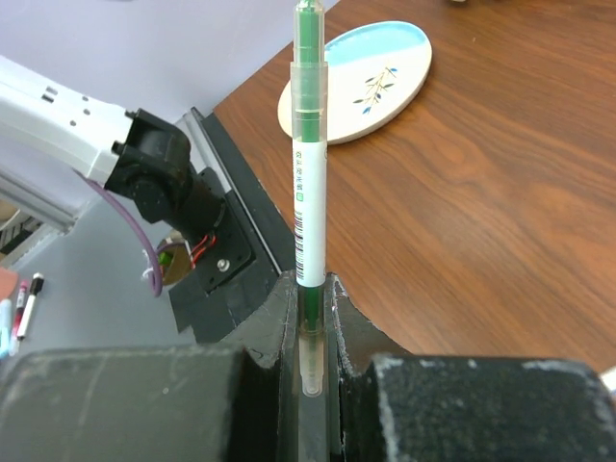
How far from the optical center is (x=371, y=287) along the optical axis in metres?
0.334

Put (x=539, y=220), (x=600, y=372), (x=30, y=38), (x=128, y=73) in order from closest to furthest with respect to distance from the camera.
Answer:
(x=600, y=372) → (x=539, y=220) → (x=30, y=38) → (x=128, y=73)

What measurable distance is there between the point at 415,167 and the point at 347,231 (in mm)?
92

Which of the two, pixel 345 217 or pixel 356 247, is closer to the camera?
pixel 356 247

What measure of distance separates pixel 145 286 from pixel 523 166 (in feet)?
1.450

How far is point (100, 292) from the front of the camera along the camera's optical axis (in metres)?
0.522

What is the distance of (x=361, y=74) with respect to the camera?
1.579 feet

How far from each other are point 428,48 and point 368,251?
0.857 feet

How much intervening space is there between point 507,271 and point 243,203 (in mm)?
312

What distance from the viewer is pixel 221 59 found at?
627 millimetres

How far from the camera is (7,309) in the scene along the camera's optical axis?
0.606 m

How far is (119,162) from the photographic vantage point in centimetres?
34.0

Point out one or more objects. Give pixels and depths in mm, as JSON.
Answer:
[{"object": "white pen", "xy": [309, 173], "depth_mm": 109}]

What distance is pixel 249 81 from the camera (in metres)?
0.640

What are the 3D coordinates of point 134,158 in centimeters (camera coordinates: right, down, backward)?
(-16.5, -7.1, -34.2)

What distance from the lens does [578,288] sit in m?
0.257

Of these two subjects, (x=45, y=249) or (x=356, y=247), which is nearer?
(x=356, y=247)

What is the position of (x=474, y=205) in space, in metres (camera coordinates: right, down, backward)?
(0.137, -0.027, -0.326)
